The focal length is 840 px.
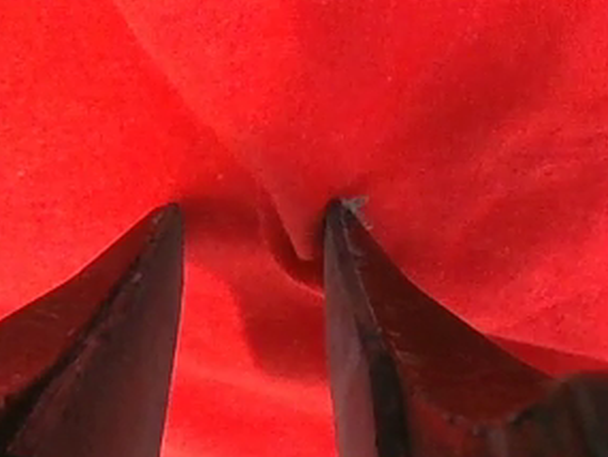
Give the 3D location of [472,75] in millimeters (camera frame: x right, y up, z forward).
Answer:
(25, 23, 123)

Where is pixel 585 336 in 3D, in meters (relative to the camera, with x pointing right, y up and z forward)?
(0.052, -0.020, 0.160)

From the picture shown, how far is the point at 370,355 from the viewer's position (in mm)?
86

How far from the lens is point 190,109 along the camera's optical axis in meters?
0.136

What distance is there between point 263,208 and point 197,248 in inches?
0.68

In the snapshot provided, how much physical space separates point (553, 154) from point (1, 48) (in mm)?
90

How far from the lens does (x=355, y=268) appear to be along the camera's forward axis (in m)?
0.114

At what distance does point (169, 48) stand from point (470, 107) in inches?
1.84

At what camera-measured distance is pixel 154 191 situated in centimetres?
15.0

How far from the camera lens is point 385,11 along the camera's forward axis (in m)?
0.118

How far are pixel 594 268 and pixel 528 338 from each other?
21 millimetres

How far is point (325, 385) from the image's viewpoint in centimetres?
17.8

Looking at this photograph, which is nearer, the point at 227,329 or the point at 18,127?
the point at 18,127

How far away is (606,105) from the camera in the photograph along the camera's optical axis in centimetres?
12.5

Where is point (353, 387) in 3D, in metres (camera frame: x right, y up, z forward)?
(0.005, -0.018, 0.097)

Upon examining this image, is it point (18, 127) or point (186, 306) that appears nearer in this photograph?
point (18, 127)

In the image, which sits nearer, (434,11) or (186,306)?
(434,11)

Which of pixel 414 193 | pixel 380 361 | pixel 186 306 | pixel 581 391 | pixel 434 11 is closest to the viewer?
pixel 581 391

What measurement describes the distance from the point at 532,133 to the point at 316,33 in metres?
0.037

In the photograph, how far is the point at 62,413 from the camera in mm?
76

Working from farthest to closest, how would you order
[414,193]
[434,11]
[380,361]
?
[414,193] → [434,11] → [380,361]

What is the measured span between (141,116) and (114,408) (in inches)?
2.23

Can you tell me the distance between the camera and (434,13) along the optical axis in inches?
4.64
